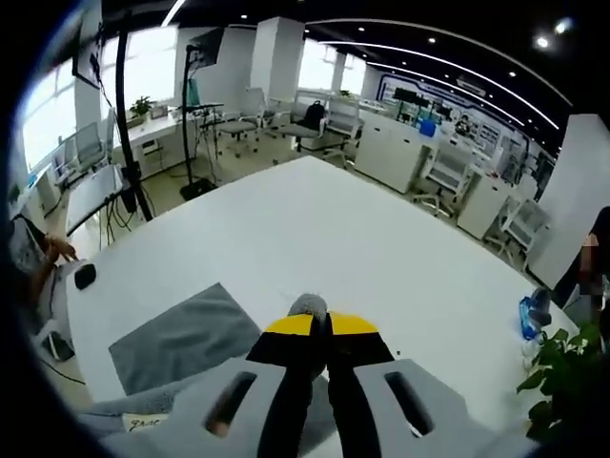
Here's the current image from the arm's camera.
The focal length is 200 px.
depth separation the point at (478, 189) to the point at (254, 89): 106 centimeters
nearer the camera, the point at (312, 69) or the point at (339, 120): the point at (339, 120)
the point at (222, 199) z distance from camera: 61 centimeters
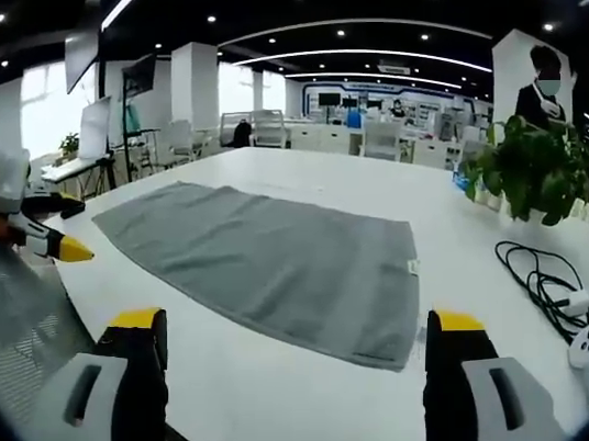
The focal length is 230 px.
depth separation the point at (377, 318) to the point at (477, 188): 27 centimeters
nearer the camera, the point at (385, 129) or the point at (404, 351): the point at (404, 351)
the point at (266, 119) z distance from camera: 321 centimeters
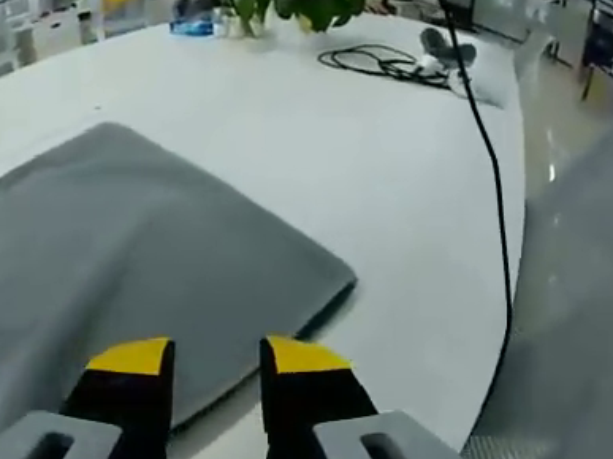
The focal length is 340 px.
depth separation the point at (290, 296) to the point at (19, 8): 267 centimeters
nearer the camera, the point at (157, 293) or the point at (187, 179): the point at (157, 293)
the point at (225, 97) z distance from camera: 48 centimeters
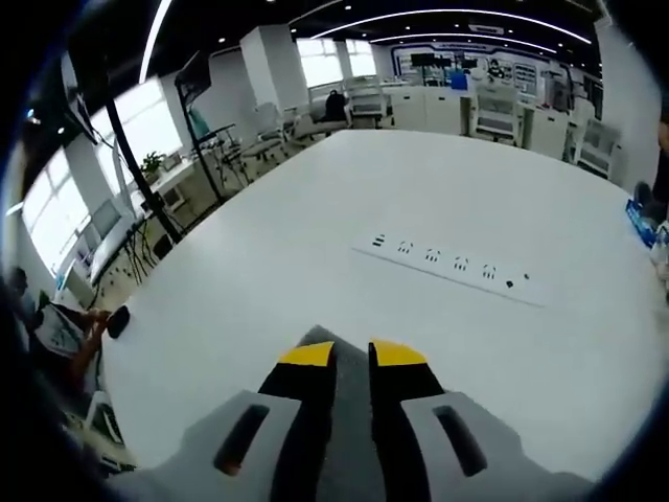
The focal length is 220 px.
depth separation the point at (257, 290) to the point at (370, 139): 42 centimeters
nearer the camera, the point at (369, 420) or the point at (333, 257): the point at (369, 420)
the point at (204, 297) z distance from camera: 32 centimeters
